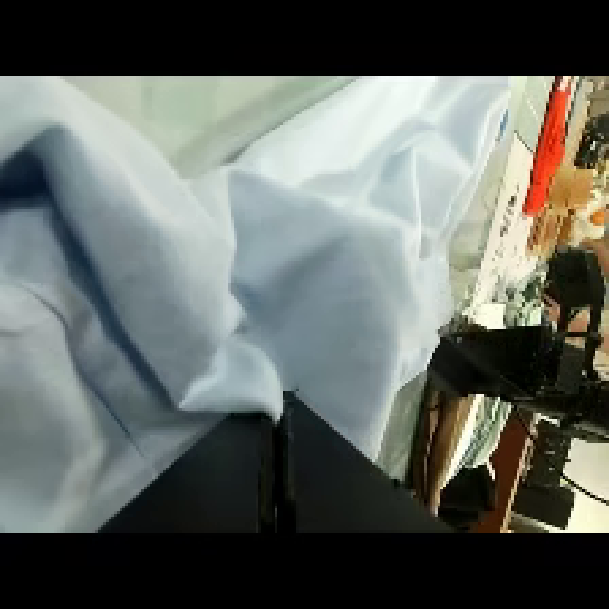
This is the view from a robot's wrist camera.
Which is the closer of the two, point (180,131) or point (297,107)?
point (180,131)
How far away does point (112,101) sit from the point where this was shot? Measure in cm.
17.9
Could you estimate how far point (164,107) is from the camera? Measure in cm.
19.8
the depth at point (180,104)? Measure in cm.
20.5
